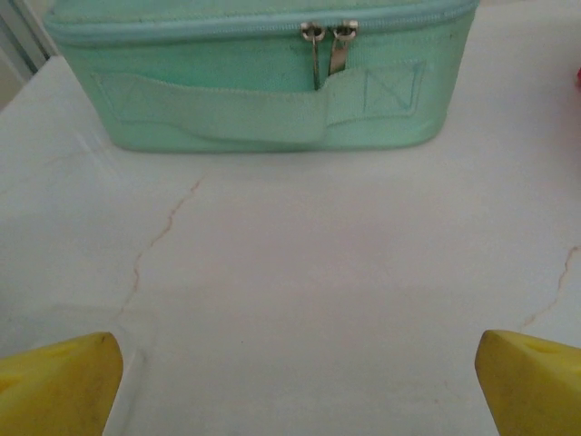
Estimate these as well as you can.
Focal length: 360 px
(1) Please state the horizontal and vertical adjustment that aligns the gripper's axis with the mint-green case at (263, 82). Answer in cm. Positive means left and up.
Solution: (1.8, 5.4)
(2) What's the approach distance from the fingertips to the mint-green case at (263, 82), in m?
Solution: 0.140
